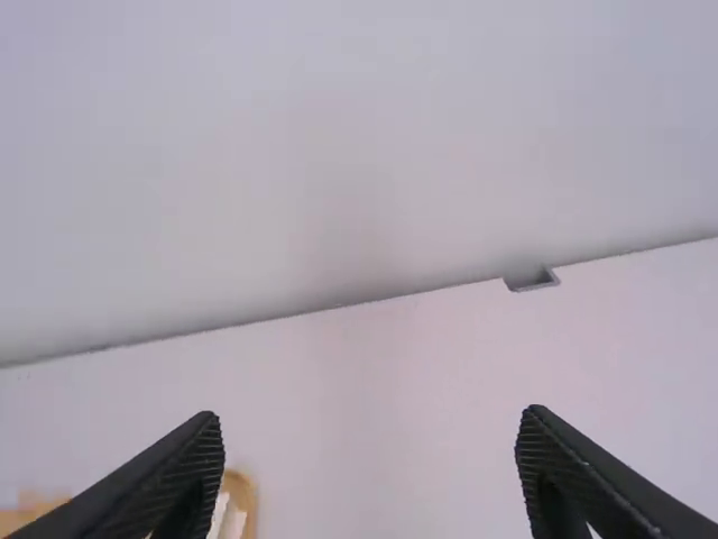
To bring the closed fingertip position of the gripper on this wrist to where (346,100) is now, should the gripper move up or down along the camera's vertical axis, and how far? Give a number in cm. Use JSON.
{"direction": "up", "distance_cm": 20.2}

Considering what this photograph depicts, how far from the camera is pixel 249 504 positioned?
1.261 feet

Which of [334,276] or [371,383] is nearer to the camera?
[371,383]

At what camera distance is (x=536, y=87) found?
0.44 meters

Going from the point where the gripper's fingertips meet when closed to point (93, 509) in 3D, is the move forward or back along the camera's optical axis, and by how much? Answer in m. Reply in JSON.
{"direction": "back", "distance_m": 0.038}

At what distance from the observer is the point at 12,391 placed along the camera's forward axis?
20.23 inches

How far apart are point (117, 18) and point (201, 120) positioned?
0.324 ft

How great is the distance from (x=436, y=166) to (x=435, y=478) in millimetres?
316

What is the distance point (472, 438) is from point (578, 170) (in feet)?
1.08

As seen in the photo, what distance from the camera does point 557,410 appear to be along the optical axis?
1.400 feet

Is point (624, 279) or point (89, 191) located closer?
point (89, 191)

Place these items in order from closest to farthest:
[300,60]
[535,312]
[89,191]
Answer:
[300,60] → [89,191] → [535,312]

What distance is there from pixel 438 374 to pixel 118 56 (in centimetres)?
42.4

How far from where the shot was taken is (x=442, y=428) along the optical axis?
0.42 metres

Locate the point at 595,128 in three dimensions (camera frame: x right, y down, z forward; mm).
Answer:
(250, -160, 480)

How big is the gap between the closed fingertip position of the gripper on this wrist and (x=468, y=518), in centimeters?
32.8

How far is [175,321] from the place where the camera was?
0.57 metres

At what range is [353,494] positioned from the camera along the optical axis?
1.269 feet

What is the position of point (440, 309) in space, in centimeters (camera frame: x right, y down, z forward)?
(8.9, 4.4, 54.3)

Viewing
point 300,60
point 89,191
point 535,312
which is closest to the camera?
point 300,60

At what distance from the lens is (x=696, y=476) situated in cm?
36.9

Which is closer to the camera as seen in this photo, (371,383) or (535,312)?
(371,383)

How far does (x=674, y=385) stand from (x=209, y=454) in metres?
0.49

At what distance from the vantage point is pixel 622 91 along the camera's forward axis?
0.46 m

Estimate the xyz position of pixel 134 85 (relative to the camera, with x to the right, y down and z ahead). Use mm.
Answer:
(-209, -167, 387)

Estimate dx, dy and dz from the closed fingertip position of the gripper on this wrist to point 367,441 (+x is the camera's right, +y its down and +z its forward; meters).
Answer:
(-0.002, 0.128, 0.328)

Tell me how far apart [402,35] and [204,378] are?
41.4cm
